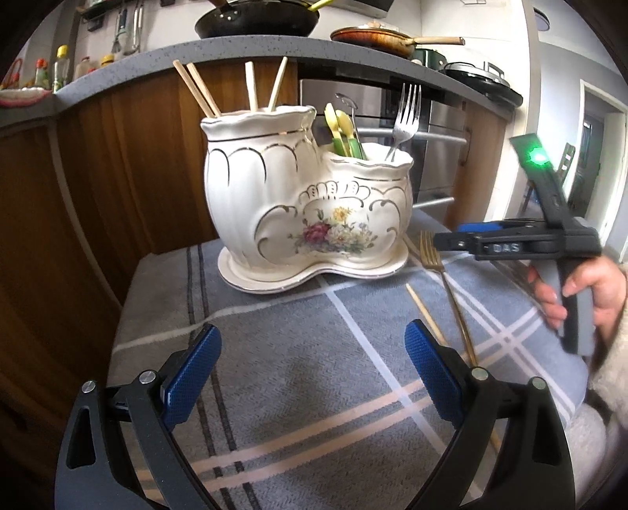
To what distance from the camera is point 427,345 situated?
0.286 feet

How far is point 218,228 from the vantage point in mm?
178

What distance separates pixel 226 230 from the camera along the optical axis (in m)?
0.171

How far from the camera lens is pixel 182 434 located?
108 millimetres

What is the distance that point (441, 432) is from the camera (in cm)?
11.2

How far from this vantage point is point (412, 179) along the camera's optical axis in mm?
641

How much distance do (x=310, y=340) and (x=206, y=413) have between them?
0.096 m

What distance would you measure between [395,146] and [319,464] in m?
0.254

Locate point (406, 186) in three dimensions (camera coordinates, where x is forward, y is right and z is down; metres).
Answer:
(0.178, 0.074, -0.059)

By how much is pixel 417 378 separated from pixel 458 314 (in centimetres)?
8.3

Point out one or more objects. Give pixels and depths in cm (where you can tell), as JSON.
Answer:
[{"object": "grey striped cloth", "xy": [298, 372], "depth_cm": 15.7}, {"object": "silver fork", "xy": [404, 117]}, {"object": "cream two-pot ceramic utensil holder", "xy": [306, 207], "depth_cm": 16.5}, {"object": "loose chopstick", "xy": [425, 314]}]

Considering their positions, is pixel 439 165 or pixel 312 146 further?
pixel 439 165

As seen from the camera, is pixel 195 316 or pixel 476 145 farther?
pixel 476 145

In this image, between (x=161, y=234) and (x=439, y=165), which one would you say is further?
(x=439, y=165)

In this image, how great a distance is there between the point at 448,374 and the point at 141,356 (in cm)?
21.0

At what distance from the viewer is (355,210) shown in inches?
6.79

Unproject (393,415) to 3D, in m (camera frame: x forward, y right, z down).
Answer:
(0.128, 0.051, 0.102)

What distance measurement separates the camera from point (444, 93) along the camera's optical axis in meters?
0.595
